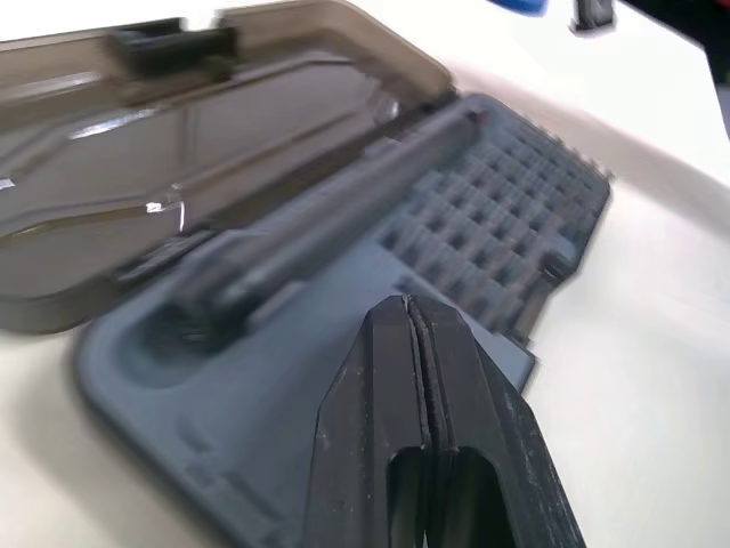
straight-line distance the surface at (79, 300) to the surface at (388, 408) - 77 mm
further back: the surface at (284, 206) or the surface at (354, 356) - The surface at (284, 206)
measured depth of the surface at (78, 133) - 129 mm
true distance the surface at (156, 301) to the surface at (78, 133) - 72 mm
